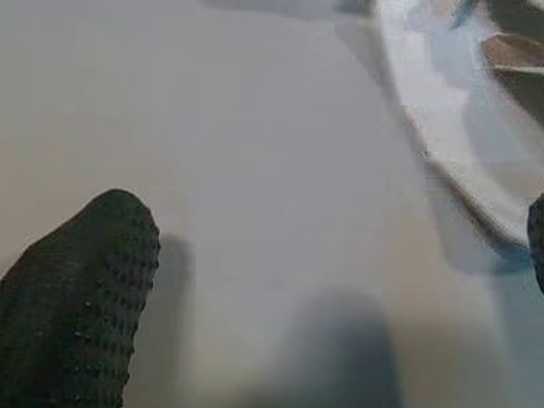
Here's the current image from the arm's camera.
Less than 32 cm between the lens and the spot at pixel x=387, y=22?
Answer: yes
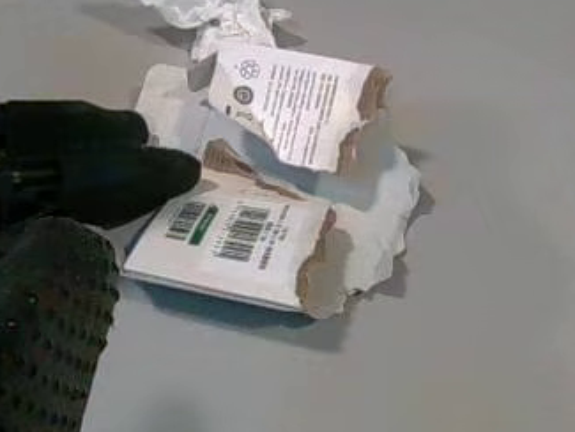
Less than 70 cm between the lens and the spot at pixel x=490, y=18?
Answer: yes
